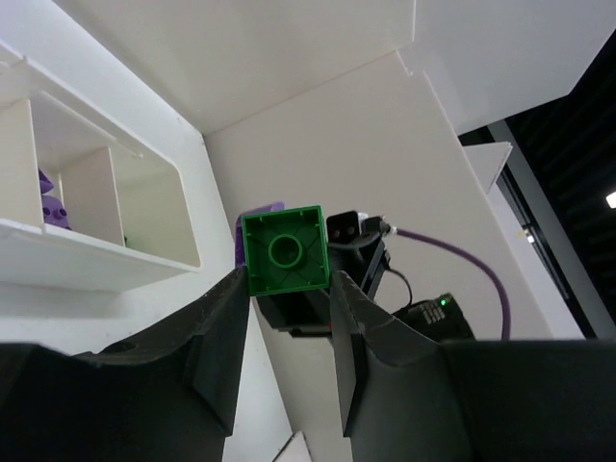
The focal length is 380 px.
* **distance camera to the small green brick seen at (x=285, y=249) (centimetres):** 15.2
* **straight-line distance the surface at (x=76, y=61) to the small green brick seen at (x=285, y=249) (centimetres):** 52.6
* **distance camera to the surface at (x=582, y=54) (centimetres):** 122.6
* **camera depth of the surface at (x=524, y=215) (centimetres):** 385.5
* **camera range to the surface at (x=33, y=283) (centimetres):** 31.0
